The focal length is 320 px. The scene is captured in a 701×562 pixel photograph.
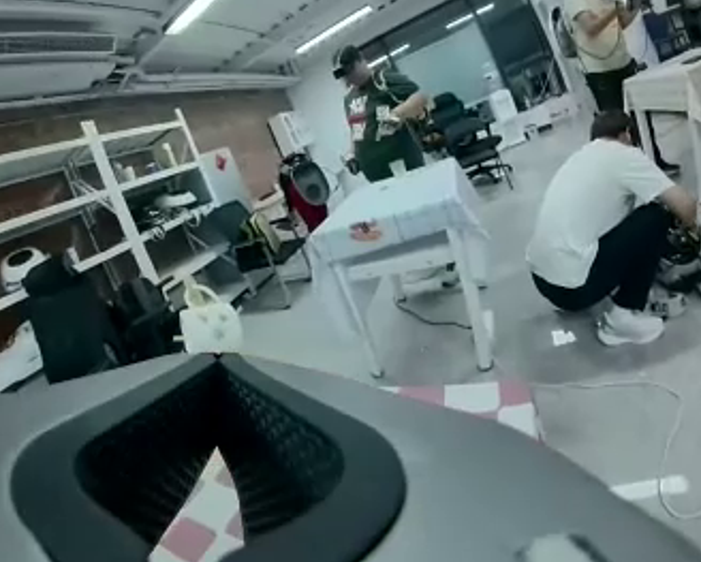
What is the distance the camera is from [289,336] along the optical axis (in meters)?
2.254

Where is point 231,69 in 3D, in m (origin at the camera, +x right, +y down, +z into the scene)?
(-1.554, -3.071, 3.811)

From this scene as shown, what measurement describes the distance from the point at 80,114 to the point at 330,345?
9.772 feet

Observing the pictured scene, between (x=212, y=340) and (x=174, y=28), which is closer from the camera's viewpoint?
(x=212, y=340)

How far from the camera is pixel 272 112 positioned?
493.6cm

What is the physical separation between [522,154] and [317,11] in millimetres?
3255

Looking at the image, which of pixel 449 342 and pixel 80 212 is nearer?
pixel 449 342

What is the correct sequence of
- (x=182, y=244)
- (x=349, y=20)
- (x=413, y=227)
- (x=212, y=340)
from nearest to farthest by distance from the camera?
1. (x=212, y=340)
2. (x=413, y=227)
3. (x=182, y=244)
4. (x=349, y=20)

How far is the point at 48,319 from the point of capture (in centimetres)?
119.7

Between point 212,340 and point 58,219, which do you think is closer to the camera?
point 212,340

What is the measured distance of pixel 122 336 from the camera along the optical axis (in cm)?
152.9

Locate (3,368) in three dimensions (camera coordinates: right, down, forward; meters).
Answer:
(-1.847, 0.663, 1.166)

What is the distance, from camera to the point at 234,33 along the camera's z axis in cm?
299.7

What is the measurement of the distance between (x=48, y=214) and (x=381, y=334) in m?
2.177

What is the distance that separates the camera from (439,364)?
1623 millimetres

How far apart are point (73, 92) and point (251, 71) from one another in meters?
3.139

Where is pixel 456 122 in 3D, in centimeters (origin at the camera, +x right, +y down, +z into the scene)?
(139.4, -182.7, 380.9)

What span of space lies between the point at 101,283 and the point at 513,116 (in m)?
5.657

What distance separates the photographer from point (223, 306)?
51.0cm

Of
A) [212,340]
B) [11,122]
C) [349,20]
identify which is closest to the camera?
[212,340]

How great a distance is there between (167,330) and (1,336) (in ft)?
4.356

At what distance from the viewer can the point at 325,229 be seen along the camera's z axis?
134.8 cm

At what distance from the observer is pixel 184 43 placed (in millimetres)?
2642
